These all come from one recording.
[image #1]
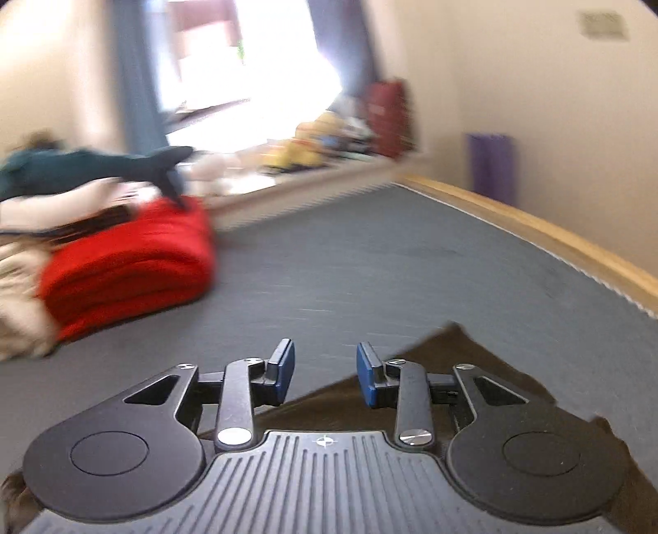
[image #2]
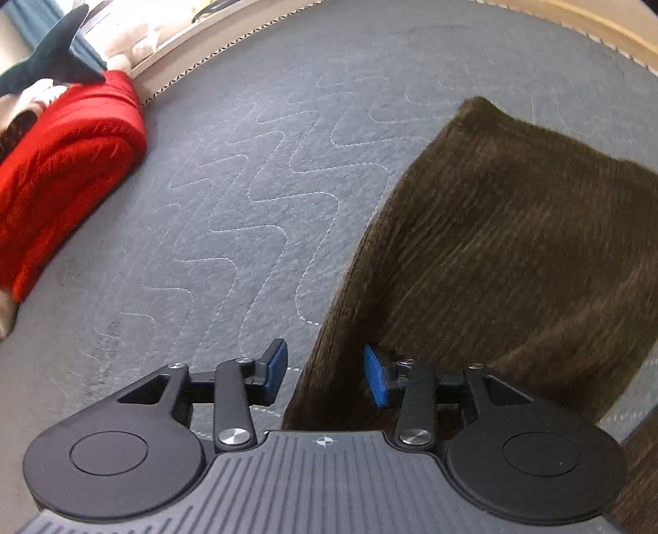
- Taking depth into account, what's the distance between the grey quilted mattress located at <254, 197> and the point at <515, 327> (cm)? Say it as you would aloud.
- Twenty-five centimetres.
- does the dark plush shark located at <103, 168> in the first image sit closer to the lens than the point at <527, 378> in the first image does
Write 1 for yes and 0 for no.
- 0
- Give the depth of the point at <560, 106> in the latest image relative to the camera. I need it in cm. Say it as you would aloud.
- Twenty-one centimetres.
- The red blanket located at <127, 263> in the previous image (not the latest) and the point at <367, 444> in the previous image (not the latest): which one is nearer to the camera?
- The point at <367, 444> in the previous image (not the latest).
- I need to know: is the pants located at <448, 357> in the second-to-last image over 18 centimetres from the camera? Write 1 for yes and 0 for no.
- 1
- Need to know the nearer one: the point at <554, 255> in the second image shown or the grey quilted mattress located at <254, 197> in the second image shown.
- The point at <554, 255> in the second image shown.
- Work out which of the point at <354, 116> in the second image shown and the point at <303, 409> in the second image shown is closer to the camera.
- The point at <303, 409> in the second image shown.
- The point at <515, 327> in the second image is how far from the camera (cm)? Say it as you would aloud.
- Thirteen centimetres.
